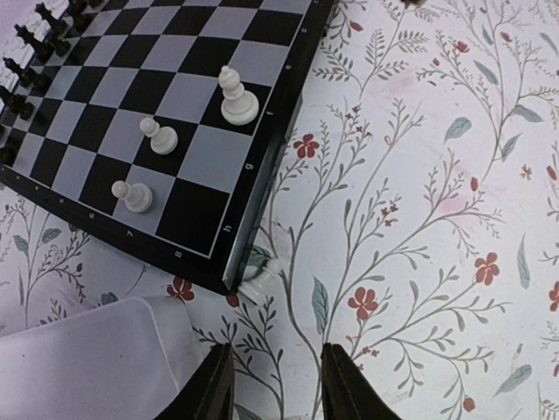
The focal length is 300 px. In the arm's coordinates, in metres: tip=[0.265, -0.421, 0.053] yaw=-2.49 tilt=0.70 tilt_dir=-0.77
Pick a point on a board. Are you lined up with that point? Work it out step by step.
Board: at (148, 57)
Where the gripper would land if lowered vertically: (289, 332)
Gap right in the image ≈ -0.092 m
Gap up in the image ≈ 0.167 m
Image right, in the arm's axes = (cos(yaw), sin(yaw)) = (cos(-2.49), sin(-2.49)) = (-0.795, -0.606)
Image up, in the arm's axes = (-sin(yaw), cos(yaw)) = (0.606, -0.795)
Move = gap right · image right + gap up · image up = -0.092 · (-0.795, -0.606) + 0.167 · (0.606, -0.795) = (0.174, -0.077) m
Goal = tip + move = (0.265, -0.421) + (0.174, -0.077) = (0.439, -0.498) m
Distance to move = √(0.174² + (-0.077)²) = 0.190 m
Lined up (within 0.02 m)? 0.190 ≥ 0.02, so no
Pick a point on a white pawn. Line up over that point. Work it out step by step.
White pawn: at (239, 105)
Where the gripper would land if lowered vertically: (289, 332)
Gap right in the image ≈ -0.021 m
Gap up in the image ≈ 0.111 m
Image right, in the arm's axes = (cos(yaw), sin(yaw)) = (cos(-2.49), sin(-2.49)) = (-0.795, -0.606)
Image up, in the arm's axes = (-sin(yaw), cos(yaw)) = (0.606, -0.795)
Move = gap right · image right + gap up · image up = -0.021 · (-0.795, -0.606) + 0.111 · (0.606, -0.795) = (0.084, -0.076) m
Goal = tip + move = (0.265, -0.421) + (0.084, -0.076) = (0.349, -0.497) m
Distance to move = √(0.084² + (-0.076)²) = 0.113 m
Lined up already (within 0.02 m)? 0.113 ≥ 0.02, so no
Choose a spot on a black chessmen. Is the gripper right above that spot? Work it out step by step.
Black chessmen: at (44, 50)
Where the gripper would land if lowered vertically: (289, 332)
Gap right in the image ≈ -0.222 m
Gap up in the image ≈ 0.215 m
Image right, in the arm's axes = (cos(yaw), sin(yaw)) = (cos(-2.49), sin(-2.49)) = (-0.795, -0.606)
Image up, in the arm's axes = (-sin(yaw), cos(yaw)) = (0.606, -0.795)
Move = gap right · image right + gap up · image up = -0.222 · (-0.795, -0.606) + 0.215 · (0.606, -0.795) = (0.307, -0.036) m
Goal = tip + move = (0.265, -0.421) + (0.307, -0.036) = (0.572, -0.457) m
Distance to move = √(0.307² + (-0.036)²) = 0.309 m
Lined up (within 0.02 m)? 0.309 ≥ 0.02, so no
